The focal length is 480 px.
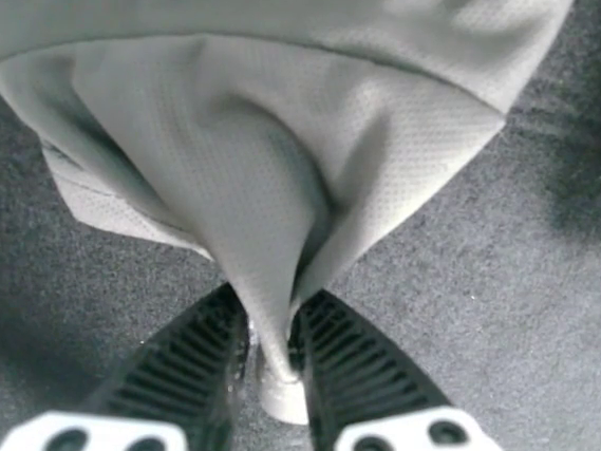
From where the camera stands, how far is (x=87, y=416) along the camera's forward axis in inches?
3.11

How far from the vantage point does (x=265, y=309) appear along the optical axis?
4.67 inches

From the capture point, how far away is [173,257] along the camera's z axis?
0.569 ft

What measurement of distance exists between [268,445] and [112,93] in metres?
0.159

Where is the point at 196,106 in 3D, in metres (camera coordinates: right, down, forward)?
(-0.029, -0.034, 0.134)

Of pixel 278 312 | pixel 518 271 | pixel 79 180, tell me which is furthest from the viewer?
pixel 518 271

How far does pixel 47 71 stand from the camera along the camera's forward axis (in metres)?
0.135

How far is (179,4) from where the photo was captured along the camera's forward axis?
0.129m

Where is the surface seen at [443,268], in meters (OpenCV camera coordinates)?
(0.051, 0.015, 0.174)

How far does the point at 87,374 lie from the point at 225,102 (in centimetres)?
13.2

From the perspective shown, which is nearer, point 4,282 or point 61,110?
point 61,110

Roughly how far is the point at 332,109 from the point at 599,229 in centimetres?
10.4

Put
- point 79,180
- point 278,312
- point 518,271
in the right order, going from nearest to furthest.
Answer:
point 278,312 → point 79,180 → point 518,271

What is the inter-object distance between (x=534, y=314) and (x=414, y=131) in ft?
0.319

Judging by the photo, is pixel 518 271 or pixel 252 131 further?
pixel 518 271

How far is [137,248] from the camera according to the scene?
17.2 centimetres

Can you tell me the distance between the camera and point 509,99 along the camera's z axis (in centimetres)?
13.9

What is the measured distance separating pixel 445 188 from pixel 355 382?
0.089m

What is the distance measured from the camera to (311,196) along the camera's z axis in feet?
0.443

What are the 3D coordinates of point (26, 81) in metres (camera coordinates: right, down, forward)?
(-0.079, -0.041, 0.135)

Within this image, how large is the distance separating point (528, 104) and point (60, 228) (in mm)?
161

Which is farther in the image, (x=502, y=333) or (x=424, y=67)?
(x=502, y=333)

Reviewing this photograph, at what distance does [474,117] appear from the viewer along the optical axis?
131 mm
